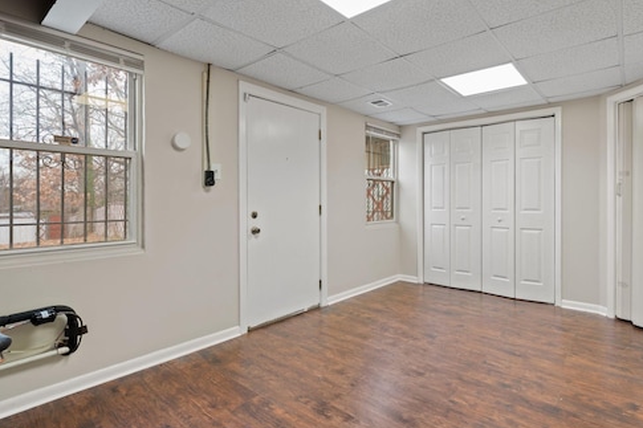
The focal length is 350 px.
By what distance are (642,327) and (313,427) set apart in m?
3.18

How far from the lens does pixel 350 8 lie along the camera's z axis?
197cm

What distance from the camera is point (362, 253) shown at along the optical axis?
4505 mm

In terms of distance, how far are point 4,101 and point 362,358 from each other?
278 cm

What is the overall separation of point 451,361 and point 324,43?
247cm

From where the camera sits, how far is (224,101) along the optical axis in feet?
9.80

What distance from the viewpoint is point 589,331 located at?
3.04 metres

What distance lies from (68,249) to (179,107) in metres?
1.23

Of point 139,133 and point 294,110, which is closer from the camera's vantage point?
point 139,133

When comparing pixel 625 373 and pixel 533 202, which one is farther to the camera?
pixel 533 202

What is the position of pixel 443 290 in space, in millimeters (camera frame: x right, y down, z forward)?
(1604, 994, 4532)

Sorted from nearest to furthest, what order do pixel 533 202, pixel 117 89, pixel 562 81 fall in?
pixel 117 89
pixel 562 81
pixel 533 202

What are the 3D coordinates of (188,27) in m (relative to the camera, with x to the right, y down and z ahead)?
(-0.84, -1.20, 2.22)

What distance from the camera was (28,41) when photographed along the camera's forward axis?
2044mm

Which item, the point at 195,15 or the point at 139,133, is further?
the point at 139,133

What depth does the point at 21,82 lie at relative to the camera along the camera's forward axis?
208cm

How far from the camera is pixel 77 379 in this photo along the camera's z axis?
230 cm

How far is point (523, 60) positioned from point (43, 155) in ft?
11.0

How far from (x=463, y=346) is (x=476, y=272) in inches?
72.5

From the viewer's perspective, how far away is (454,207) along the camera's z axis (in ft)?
15.0

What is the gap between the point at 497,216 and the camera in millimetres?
4196

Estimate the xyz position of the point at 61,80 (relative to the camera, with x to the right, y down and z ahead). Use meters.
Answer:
(-1.60, -0.83, 2.21)

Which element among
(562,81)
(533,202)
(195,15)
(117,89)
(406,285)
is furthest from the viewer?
(406,285)
